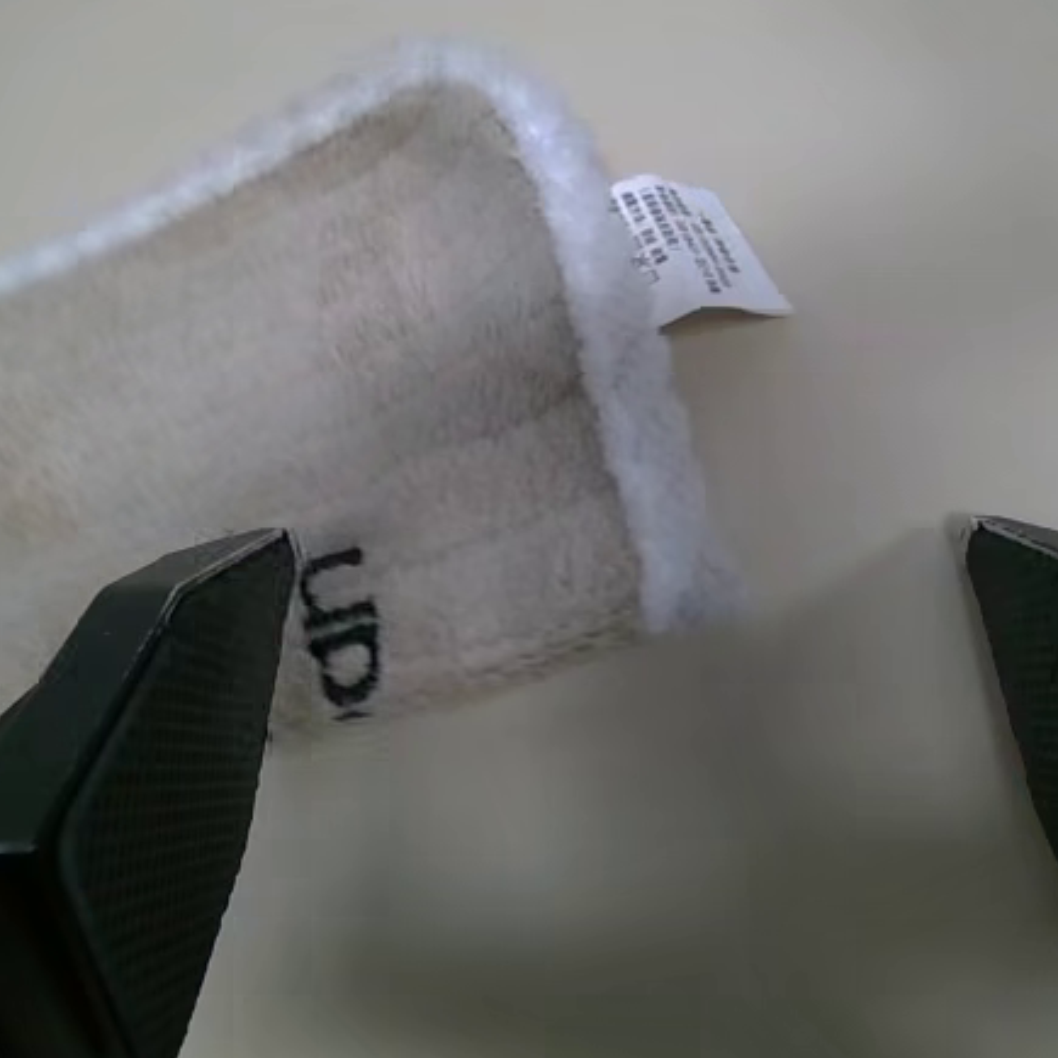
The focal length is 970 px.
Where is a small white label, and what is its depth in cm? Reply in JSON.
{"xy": [696, 254], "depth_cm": 12.0}
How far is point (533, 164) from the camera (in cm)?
13.0
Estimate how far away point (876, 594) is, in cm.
10.2
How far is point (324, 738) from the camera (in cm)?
10.9
